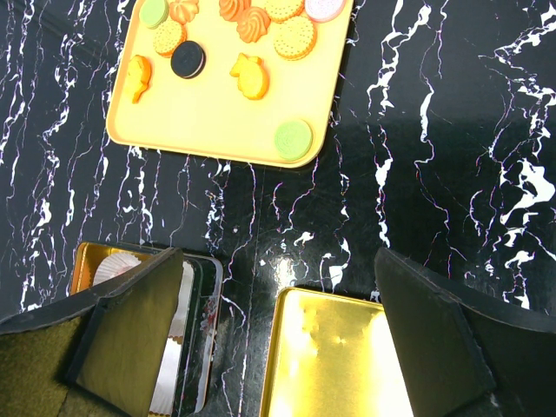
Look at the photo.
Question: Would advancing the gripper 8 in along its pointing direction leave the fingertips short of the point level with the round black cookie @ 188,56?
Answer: Yes.

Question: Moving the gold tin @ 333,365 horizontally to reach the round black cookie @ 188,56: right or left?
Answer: left

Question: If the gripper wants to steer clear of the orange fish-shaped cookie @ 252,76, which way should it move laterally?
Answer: right

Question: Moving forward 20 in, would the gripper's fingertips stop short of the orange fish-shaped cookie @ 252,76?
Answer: No.

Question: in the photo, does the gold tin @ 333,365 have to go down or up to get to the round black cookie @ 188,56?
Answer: up

